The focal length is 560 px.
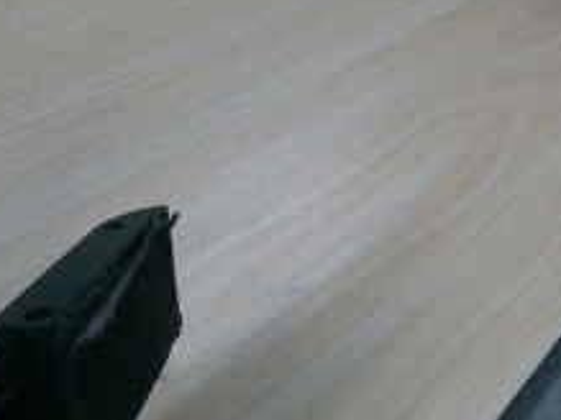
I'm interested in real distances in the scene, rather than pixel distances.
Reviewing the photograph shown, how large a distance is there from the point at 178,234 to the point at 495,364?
9.3 cm

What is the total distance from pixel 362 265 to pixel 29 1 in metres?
0.132

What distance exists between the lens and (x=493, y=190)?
180 millimetres

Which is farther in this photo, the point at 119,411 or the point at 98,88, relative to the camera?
the point at 98,88

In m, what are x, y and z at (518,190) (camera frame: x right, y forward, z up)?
(0.082, 0.182, 0.007)

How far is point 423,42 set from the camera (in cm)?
21.2

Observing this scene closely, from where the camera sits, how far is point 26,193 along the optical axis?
148mm

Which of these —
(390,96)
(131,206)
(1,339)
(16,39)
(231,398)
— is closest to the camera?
(1,339)

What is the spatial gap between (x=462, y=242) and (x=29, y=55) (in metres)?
0.140

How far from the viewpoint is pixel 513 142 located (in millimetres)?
194

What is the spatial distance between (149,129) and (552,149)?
5.58 inches

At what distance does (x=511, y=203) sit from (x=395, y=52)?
7.2 cm

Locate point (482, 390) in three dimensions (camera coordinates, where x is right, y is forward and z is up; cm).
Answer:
(5.4, 14.3, -4.8)

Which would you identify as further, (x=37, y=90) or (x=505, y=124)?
(x=505, y=124)

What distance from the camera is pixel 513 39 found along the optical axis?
225 mm

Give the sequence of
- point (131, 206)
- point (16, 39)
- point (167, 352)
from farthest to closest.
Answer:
point (16, 39), point (131, 206), point (167, 352)

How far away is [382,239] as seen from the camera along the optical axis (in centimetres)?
16.2

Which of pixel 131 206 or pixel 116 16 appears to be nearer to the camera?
pixel 131 206

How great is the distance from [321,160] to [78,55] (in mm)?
80

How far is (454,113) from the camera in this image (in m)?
0.195

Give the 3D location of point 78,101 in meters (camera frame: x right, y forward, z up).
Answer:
(-0.057, 0.165, 0.031)

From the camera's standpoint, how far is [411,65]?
0.203 meters

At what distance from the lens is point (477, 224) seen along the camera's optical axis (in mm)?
172
